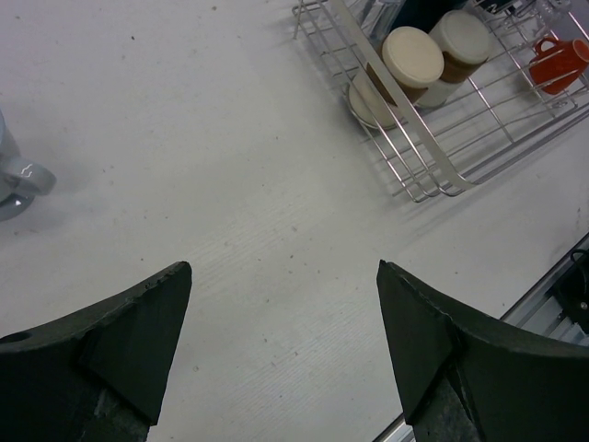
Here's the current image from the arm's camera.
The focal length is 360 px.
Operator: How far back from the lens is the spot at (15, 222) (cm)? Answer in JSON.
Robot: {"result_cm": 30.1}
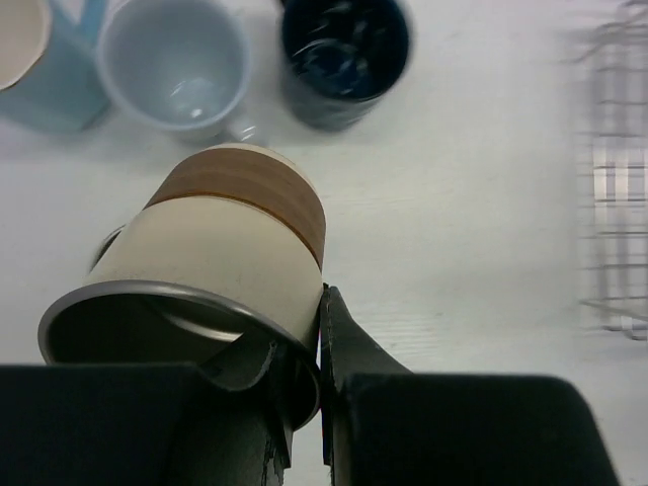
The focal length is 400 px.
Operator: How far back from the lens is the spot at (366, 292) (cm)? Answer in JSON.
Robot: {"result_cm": 34.8}
